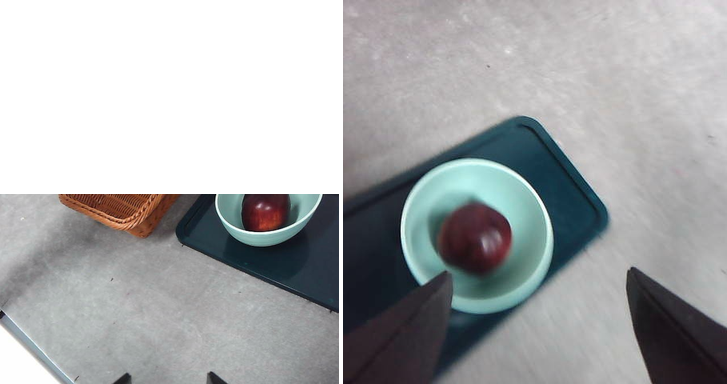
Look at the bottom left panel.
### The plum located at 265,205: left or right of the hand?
right

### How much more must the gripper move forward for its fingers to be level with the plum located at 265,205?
around 22.5 cm

